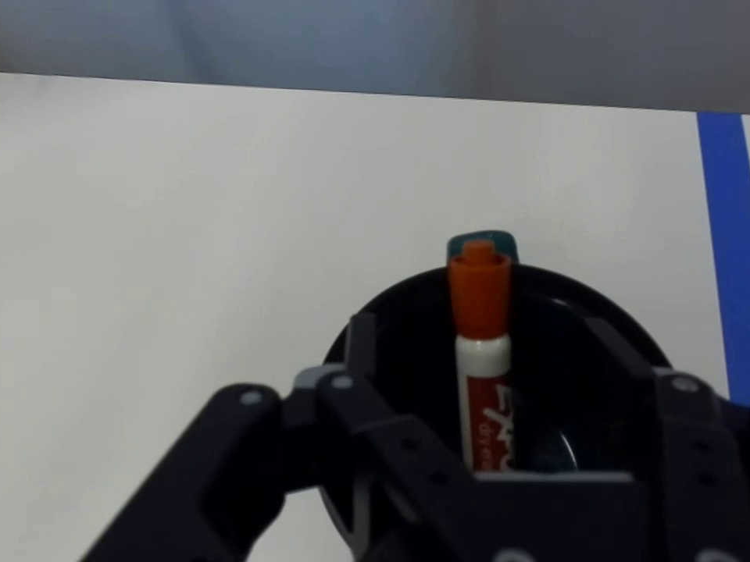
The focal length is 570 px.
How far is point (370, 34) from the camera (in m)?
1.066
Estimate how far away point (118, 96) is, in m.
0.392
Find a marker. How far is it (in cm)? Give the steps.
Position in the image: (480, 266)
Endpoints: (456, 356), (510, 355)
Span in pixels = sqrt((510 - 456)^2 + (356 - 355)^2) = 54 px
Real span ≈ 1.6 cm
Distance from the camera = focal length * real span / span in pixels = 570 * 1.6 / 54 = 16.9 cm
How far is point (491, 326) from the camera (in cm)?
16.7
